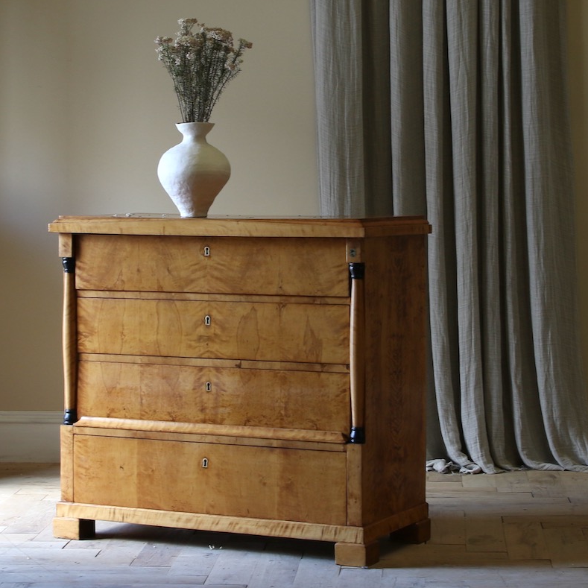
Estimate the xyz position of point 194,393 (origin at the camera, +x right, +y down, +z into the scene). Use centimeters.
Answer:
(-26, 26, 300)

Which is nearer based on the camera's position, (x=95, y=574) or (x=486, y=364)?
(x=95, y=574)

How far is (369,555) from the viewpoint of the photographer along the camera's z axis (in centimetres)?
286

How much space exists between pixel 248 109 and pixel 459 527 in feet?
5.35

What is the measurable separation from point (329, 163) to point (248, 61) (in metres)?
0.48

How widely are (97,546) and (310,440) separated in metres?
0.66

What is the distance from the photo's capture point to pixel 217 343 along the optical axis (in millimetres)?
2975

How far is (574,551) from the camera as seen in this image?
2992 mm

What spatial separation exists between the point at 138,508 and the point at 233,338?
1.74 feet

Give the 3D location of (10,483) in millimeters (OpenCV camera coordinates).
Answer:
(-931, 623, 3732)

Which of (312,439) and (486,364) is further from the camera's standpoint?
(486,364)

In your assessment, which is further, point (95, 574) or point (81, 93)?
point (81, 93)

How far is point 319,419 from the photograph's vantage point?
9.52 ft

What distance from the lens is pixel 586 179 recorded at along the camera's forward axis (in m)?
3.99

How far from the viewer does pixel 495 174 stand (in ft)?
12.6

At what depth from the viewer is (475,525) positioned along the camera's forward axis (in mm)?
3241

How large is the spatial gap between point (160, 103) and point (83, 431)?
1411mm

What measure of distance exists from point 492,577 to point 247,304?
0.90 m

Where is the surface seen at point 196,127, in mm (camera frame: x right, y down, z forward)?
(-265, -451, 3075)

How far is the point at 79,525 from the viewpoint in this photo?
3084mm

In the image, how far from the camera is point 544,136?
384cm
